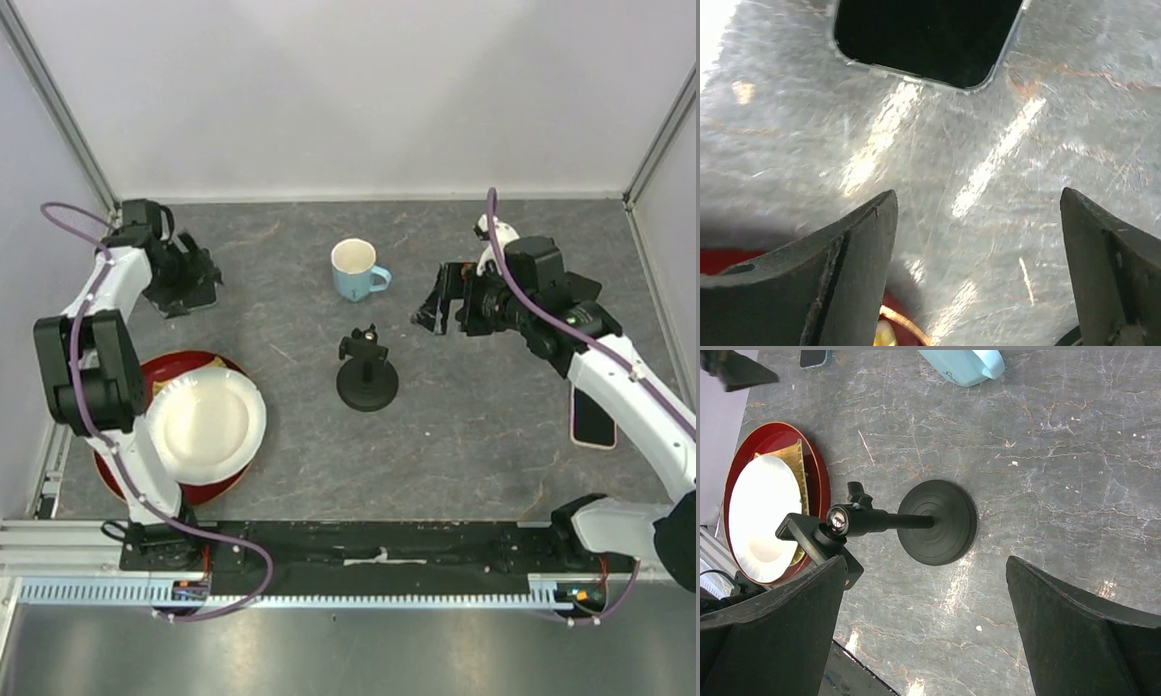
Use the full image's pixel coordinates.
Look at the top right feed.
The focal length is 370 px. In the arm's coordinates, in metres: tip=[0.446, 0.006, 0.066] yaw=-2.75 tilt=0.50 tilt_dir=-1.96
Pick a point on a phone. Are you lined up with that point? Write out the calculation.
Phone: at (941, 0)
Spot straight below the gripper: (943, 140)
Error right in the image ≈ -0.001 m
Error up in the image ≈ 0.069 m
Image right, in the arm's axes = (cos(yaw), sin(yaw)) = (cos(-2.75), sin(-2.75)) = (-0.924, -0.382)
Image up, in the arm's axes = (-sin(yaw), cos(yaw)) = (0.382, -0.924)
Move = error right × image right + error up × image up = -0.001 × (-0.924, -0.382) + 0.069 × (0.382, -0.924) = (0.027, -0.063) m
Goal = tip + move = (0.446, 0.006) + (0.027, -0.063) = (0.473, -0.057) m
Distance to move = √(0.027² + (-0.063)²) = 0.069 m
Lined up (within 0.02 m)? 0.069 ≥ 0.02, so no
